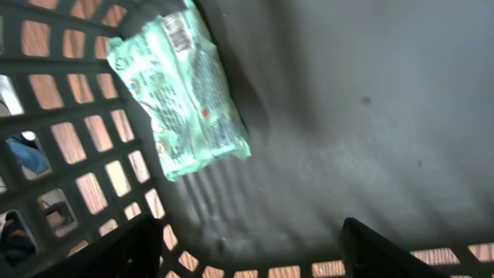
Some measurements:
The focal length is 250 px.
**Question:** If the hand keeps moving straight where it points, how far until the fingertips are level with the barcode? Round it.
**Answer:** 12 cm

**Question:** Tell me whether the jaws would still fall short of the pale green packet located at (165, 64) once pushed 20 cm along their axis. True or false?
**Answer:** false

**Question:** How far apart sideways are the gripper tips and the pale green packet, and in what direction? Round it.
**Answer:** 6 cm left

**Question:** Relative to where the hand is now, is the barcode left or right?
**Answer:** left

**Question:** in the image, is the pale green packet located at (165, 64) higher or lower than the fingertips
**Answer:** higher

